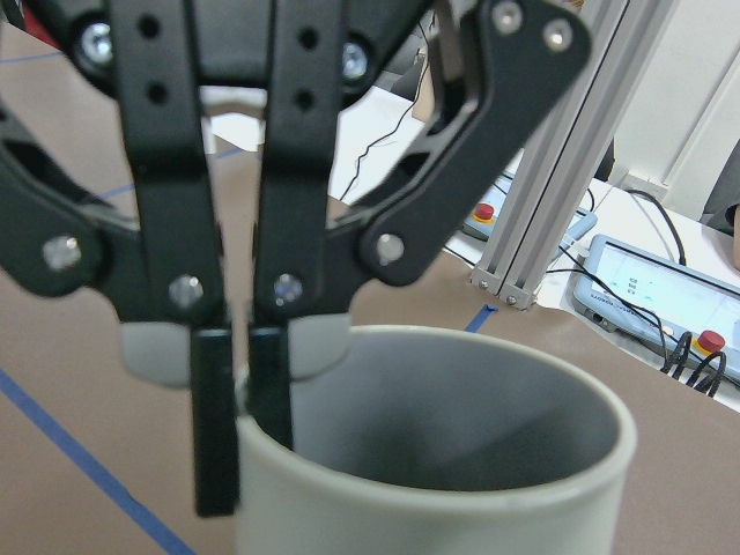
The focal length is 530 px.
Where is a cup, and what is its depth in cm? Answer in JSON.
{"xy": [463, 509], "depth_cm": 8.7}
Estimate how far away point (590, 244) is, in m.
0.911
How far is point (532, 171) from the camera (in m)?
0.485
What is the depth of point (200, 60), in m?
0.090
